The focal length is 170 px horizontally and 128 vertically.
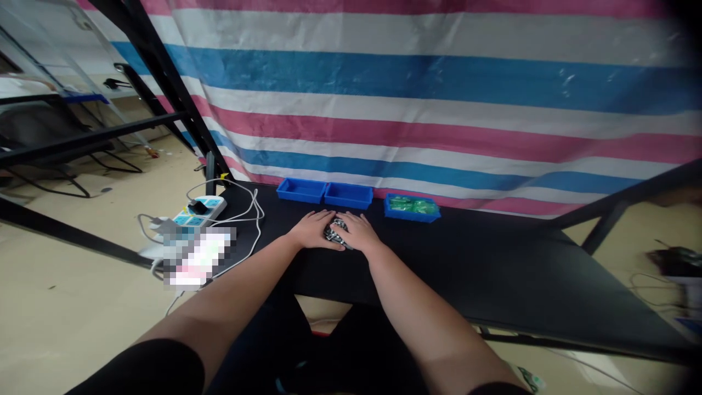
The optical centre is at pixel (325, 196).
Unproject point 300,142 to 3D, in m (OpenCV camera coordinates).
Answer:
(-0.066, -0.190, 0.453)

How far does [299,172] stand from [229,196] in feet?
0.861

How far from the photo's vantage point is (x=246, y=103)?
0.380 m

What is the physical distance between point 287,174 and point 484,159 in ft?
1.763

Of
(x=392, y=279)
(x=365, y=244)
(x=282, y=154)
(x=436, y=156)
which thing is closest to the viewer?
(x=392, y=279)

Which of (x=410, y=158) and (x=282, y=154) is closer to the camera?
(x=410, y=158)

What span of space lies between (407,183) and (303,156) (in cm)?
34.0

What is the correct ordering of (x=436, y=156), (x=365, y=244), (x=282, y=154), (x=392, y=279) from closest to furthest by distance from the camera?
1. (x=392, y=279)
2. (x=365, y=244)
3. (x=436, y=156)
4. (x=282, y=154)

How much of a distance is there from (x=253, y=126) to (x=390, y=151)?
0.360 meters

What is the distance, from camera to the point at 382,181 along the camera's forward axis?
21.60 inches

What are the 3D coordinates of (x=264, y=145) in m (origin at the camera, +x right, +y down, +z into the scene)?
(-0.172, -0.190, 0.483)

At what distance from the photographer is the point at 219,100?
0.397m

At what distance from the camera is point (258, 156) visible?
0.520 meters

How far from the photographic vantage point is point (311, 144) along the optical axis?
1.491 ft

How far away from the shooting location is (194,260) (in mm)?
363

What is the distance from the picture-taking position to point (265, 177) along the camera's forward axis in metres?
0.634

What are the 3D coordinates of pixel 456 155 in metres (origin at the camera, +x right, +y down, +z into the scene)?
(0.324, -0.136, 0.424)

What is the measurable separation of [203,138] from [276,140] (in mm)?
219

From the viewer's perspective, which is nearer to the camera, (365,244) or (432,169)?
(365,244)

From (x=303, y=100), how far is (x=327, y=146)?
0.459 ft

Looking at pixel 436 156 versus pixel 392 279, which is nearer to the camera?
pixel 392 279

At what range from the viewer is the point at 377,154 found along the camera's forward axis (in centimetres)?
45.5

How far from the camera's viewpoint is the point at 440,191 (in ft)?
1.748
